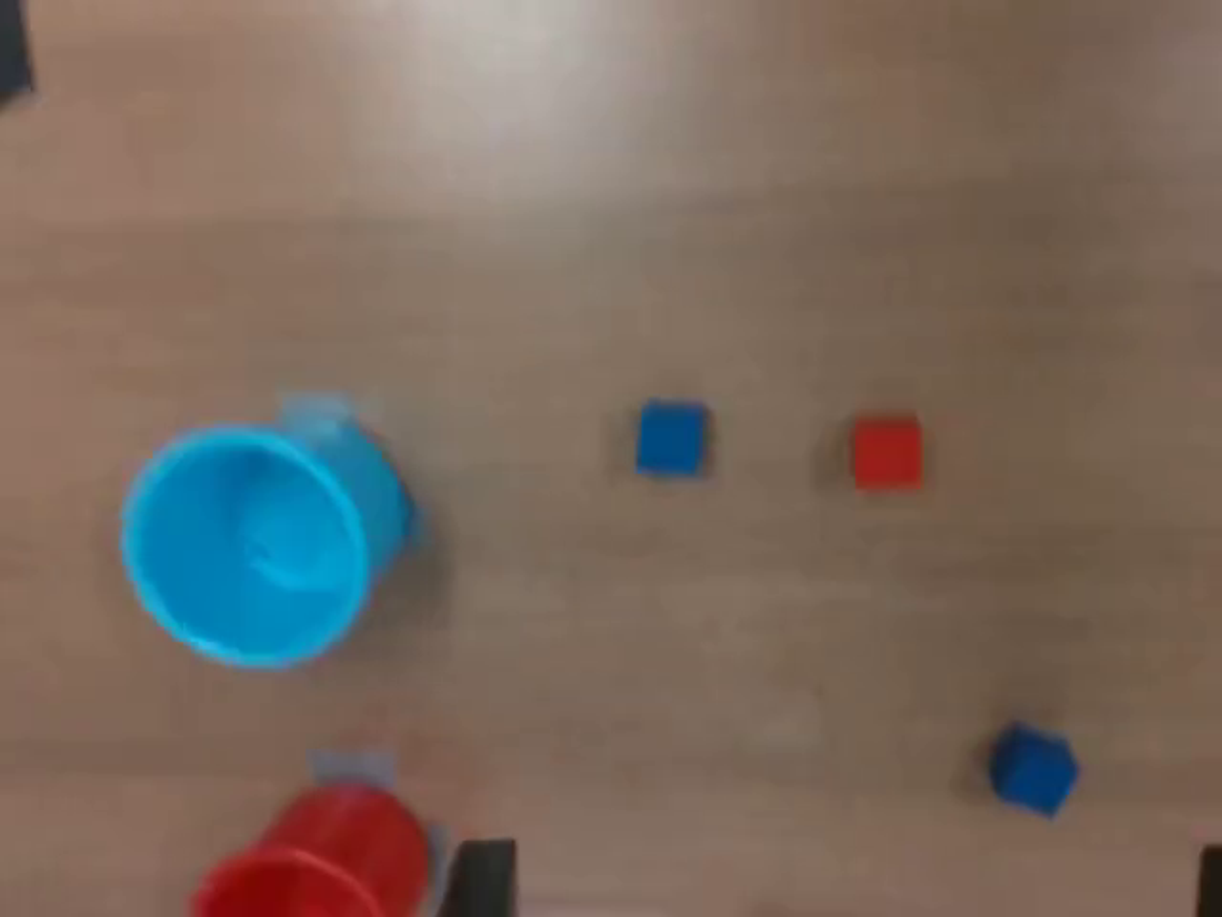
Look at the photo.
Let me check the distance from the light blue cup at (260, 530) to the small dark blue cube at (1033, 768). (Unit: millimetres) 351 millimetres.
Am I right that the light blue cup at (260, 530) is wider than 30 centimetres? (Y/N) N.
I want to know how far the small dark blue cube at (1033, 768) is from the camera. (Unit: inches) 19.2 inches.
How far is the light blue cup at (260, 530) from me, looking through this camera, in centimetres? 53.5 centimetres.
